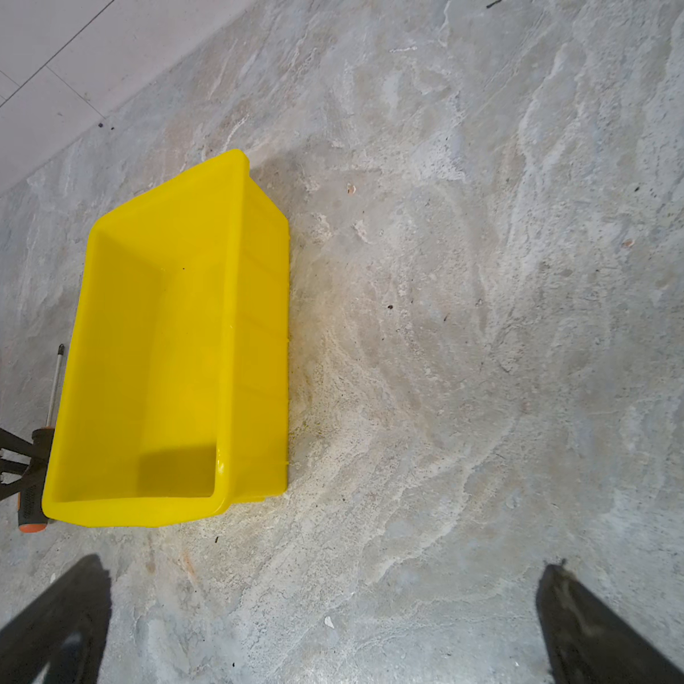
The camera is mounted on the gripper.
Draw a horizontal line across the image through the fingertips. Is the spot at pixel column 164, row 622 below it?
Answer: Yes
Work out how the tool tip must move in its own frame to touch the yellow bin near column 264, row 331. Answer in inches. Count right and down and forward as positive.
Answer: (-2.2, 0.9, 7.8)
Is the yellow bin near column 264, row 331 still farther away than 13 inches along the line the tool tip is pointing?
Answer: No
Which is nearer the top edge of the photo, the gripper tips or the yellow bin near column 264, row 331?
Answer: The yellow bin near column 264, row 331
